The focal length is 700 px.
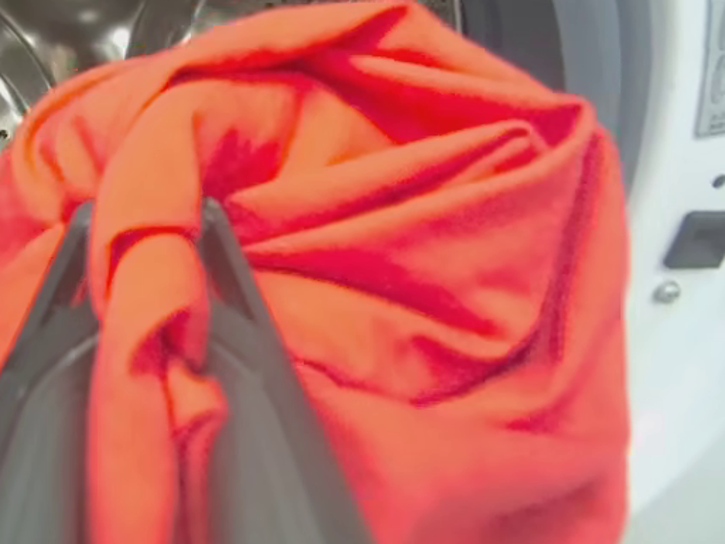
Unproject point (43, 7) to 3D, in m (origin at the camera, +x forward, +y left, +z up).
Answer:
(0.478, 0.239, 0.202)

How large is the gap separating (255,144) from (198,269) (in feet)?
0.10

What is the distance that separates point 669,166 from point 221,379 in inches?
8.41

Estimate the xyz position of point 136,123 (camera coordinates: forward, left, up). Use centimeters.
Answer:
(9.6, 3.2, 2.1)

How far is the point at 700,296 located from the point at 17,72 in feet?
1.54

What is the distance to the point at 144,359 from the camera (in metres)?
0.07

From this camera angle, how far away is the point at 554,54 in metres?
0.21

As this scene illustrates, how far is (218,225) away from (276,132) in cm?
2.5

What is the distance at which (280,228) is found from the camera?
0.10 meters

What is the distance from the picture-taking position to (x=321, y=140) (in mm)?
113

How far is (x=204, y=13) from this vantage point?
0.53m

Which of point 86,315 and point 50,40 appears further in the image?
point 50,40

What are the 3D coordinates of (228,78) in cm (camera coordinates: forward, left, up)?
(10.7, 2.1, 3.0)

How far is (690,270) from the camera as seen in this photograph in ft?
0.93

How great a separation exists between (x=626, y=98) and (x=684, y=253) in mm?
75

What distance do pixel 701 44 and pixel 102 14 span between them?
0.42 meters

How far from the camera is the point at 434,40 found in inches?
4.58

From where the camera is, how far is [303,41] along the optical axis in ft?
0.36

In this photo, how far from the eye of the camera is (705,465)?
0.33m
